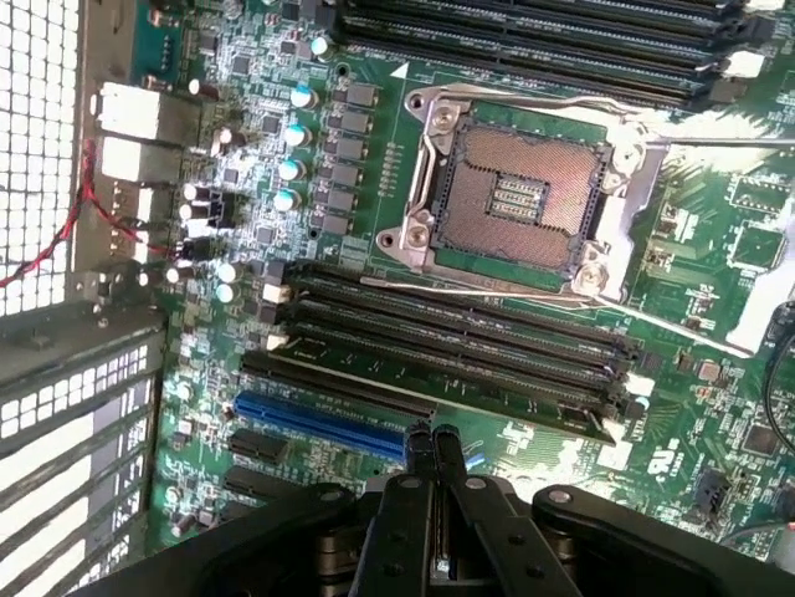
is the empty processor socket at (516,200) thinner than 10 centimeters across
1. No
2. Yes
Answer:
2. Yes
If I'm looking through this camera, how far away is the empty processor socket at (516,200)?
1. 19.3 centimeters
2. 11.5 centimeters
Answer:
1. 19.3 centimeters
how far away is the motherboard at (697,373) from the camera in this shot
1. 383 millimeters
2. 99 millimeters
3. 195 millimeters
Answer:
3. 195 millimeters
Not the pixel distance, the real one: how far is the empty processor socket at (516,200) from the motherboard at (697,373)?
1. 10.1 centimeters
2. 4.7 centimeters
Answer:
1. 10.1 centimeters
